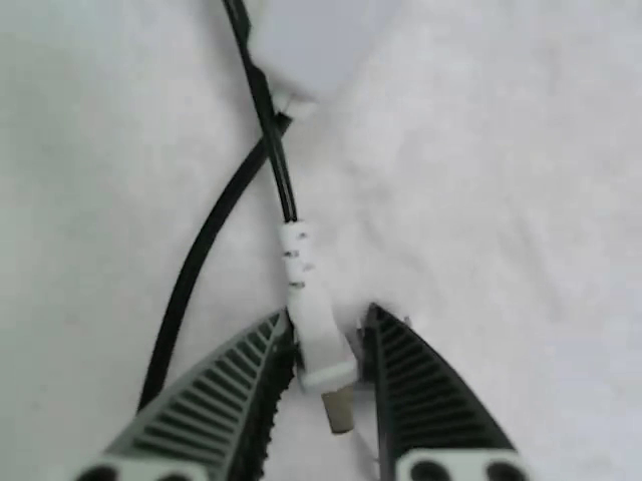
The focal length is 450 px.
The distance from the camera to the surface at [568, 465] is 0.131 metres.
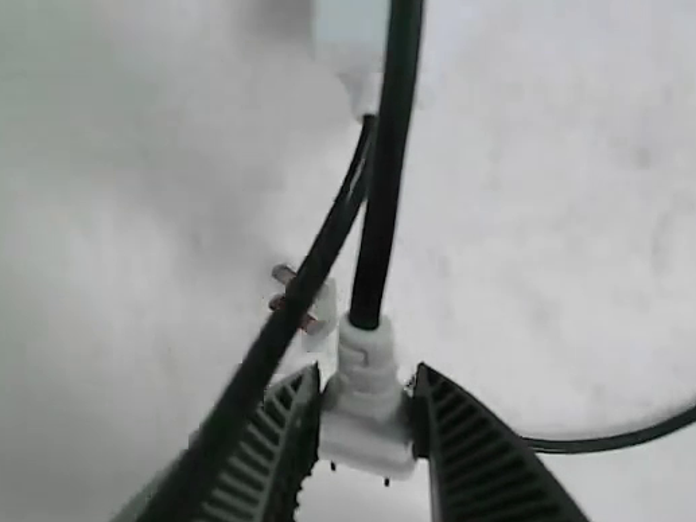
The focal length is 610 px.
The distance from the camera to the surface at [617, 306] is 0.186 metres.
